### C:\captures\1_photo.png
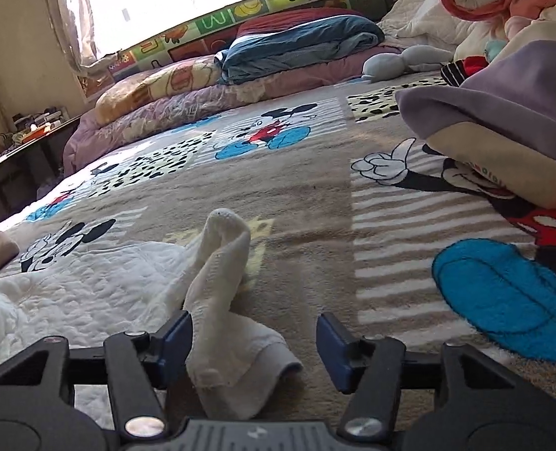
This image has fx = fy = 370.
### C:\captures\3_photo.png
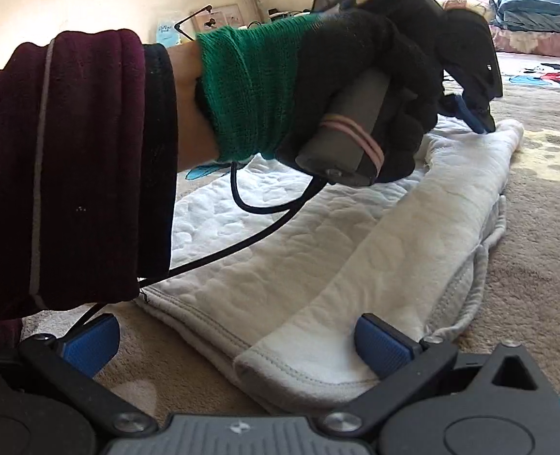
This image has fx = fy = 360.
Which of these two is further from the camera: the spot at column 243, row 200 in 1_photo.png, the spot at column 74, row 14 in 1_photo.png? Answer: spot at column 74, row 14 in 1_photo.png
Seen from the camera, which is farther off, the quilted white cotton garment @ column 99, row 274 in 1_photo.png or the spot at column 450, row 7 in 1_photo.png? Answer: spot at column 450, row 7 in 1_photo.png
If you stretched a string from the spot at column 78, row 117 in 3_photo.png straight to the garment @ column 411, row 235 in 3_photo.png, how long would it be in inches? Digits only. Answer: 5.8
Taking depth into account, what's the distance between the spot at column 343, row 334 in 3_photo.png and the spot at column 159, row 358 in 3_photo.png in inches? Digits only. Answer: 4.0
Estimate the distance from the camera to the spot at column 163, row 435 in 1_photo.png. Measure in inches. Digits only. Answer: 2.1
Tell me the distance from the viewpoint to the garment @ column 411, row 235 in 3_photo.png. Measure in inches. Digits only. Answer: 6.2
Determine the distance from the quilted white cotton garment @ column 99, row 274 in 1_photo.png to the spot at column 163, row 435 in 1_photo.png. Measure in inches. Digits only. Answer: 13.7
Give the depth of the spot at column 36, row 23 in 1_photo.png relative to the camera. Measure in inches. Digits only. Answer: 62.8
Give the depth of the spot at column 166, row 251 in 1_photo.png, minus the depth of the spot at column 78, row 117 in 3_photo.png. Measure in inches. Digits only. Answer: 10.0
